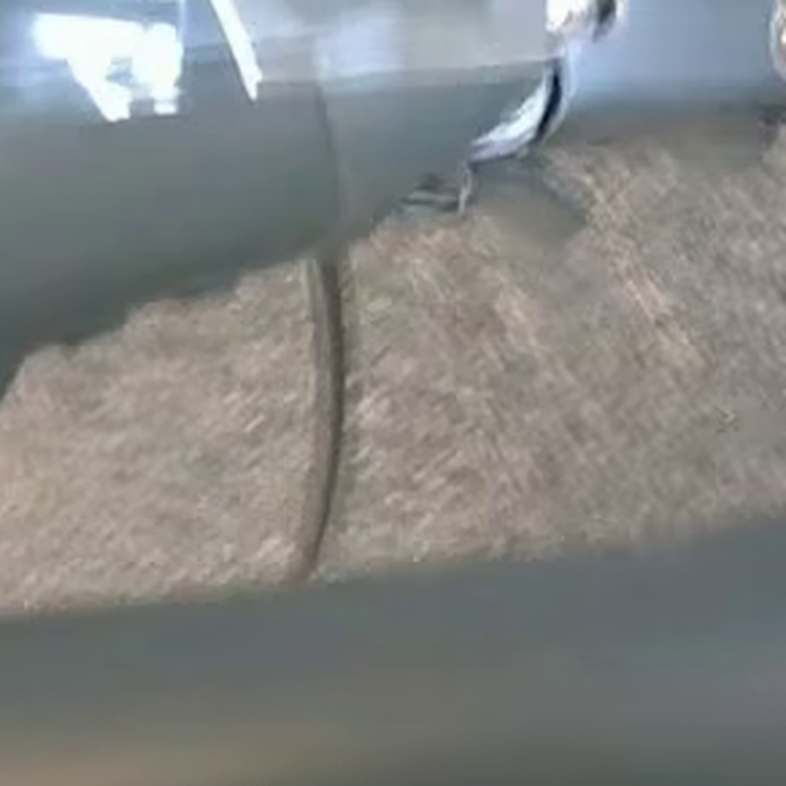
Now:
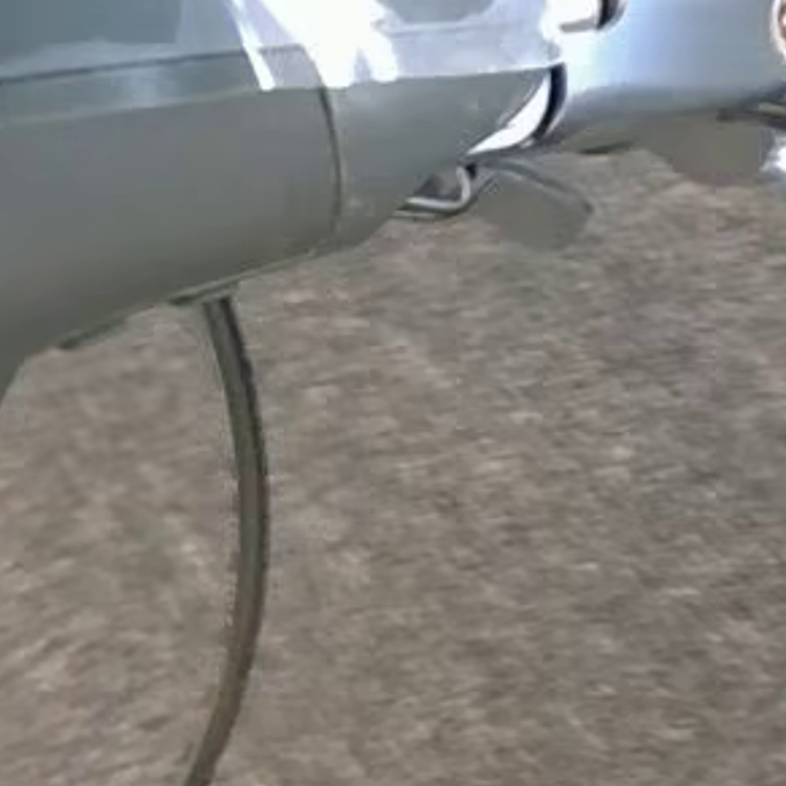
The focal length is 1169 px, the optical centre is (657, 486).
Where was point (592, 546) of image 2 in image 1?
out of view
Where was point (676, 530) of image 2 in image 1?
out of view
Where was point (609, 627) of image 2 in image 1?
out of view
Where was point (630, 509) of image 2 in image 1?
out of view
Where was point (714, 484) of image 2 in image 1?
out of view
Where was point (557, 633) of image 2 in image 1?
out of view
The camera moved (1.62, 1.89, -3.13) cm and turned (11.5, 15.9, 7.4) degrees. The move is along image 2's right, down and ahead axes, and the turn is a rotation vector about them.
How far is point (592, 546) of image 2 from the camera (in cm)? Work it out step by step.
In image 1: out of view, so can't triangulate
Depth: about 76.1 cm
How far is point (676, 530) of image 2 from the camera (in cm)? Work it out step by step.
In image 1: out of view, so can't triangulate
Depth: about 75.3 cm
